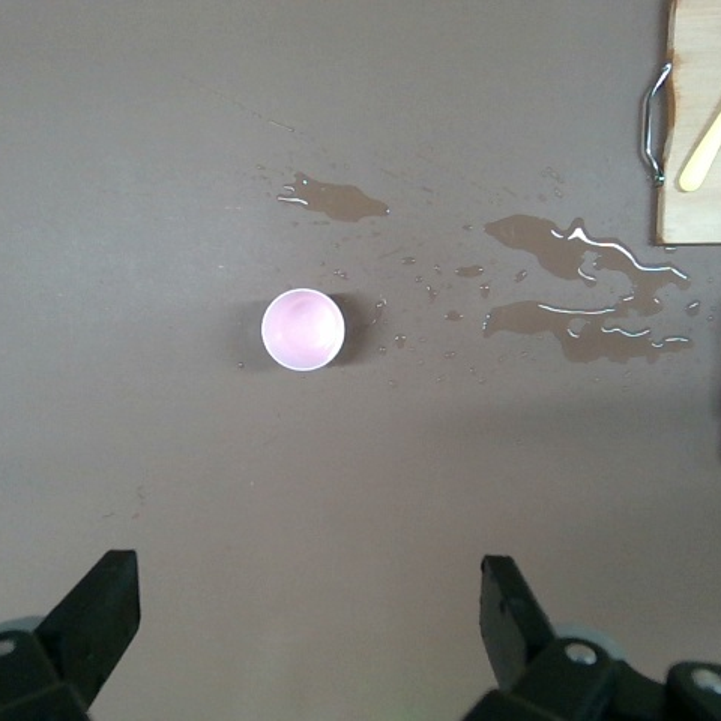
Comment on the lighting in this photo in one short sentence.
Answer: The lighting is fairly soft, with bright reflections on the liquid and faint shadows beside the round object.
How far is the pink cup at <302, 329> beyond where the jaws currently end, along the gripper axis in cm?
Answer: 42.6 cm.
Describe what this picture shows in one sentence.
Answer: A small round pink cup or bowl sits on a gray surface with spilled liquid around it, with part of a wooden board and a pale-yellow utensil at the upper right and black gripper fingers at the bottom.
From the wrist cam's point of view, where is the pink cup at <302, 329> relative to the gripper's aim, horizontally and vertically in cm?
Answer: 3.6 cm left, then 6.2 cm up.
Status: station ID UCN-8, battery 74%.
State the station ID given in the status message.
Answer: The station ID is UCN-8.
